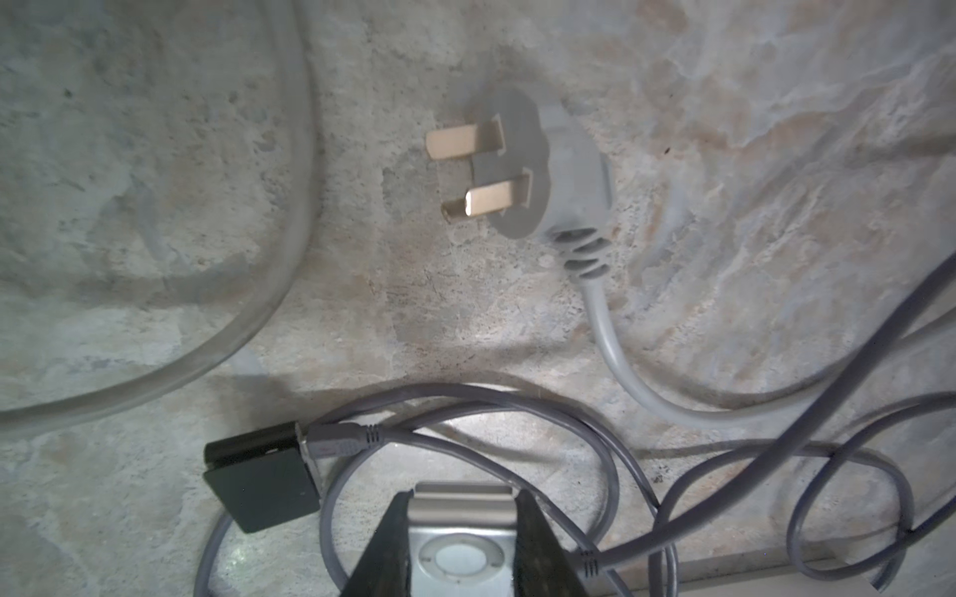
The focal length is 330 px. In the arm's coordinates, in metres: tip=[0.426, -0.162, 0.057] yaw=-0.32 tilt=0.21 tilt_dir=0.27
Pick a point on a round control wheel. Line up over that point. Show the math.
Round control wheel: at (461, 561)
Where the gripper would land: (464, 502)
Error right in the image ≈ -0.004 m
Error up in the image ≈ 0.002 m
Image right, in the arm's axes = (cos(yaw), sin(yaw)) = (cos(-0.32), sin(-0.32)) = (0.949, -0.315)
Image up, in the arm's axes = (-sin(yaw), cos(yaw)) = (0.315, 0.949)
Move = error right * image right + error up * image up = -0.004 * (0.949, -0.315) + 0.002 * (0.315, 0.949) = (-0.003, 0.003) m
Goal = tip + move = (0.426, -0.162) + (-0.003, 0.003) = (0.423, -0.159) m
Length of the move = sqrt((-0.003)^2 + 0.003^2) = 0.004 m
Lined up before moving (within 0.02 m)? 0.004 < 0.02, so yes
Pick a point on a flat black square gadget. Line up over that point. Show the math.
Flat black square gadget: at (259, 478)
Where the gripper would land: (464, 502)
Error right in the image ≈ -0.064 m
Error up in the image ≈ -0.005 m (measured parallel to the ground, though from here the point appears above the landing spot)
Image right, in the arm's axes = (cos(yaw), sin(yaw)) = (cos(-0.32), sin(-0.32)) = (0.949, -0.315)
Image up, in the arm's axes = (-sin(yaw), cos(yaw)) = (0.315, 0.949)
Move = error right * image right + error up * image up = -0.064 * (0.949, -0.315) + (-0.005) * (0.315, 0.949) = (-0.062, 0.015) m
Goal = tip + move = (0.426, -0.162) + (-0.062, 0.015) = (0.364, -0.147) m
Length of the move = sqrt((-0.062)^2 + 0.015^2) = 0.064 m
Lined up before moving (within 0.02 m)? 0.064 >= 0.02, so no
